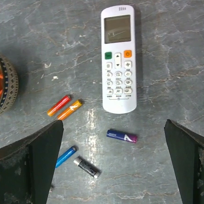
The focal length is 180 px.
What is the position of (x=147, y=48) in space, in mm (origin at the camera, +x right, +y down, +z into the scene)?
(63, -75, 251)

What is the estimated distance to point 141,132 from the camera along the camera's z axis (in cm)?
25.3

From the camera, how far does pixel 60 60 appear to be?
289 mm

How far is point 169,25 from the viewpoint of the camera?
9.53 inches

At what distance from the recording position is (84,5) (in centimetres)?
27.7

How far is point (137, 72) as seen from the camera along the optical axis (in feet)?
0.835

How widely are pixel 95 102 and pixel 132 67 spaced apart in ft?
0.251

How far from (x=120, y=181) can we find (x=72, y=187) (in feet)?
0.247

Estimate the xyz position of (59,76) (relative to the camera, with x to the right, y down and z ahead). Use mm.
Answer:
(-65, -40, 289)

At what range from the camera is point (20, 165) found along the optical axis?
87 millimetres

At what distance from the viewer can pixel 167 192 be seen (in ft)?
0.794

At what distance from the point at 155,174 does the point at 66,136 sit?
0.141 metres

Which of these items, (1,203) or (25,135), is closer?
(1,203)

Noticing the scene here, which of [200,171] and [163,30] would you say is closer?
[200,171]

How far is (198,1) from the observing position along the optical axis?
9.11 inches

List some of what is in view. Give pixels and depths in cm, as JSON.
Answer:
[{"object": "white remote control", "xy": [117, 59], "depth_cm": 23.9}]

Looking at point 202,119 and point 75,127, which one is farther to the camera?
point 75,127

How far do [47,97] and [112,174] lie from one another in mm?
154
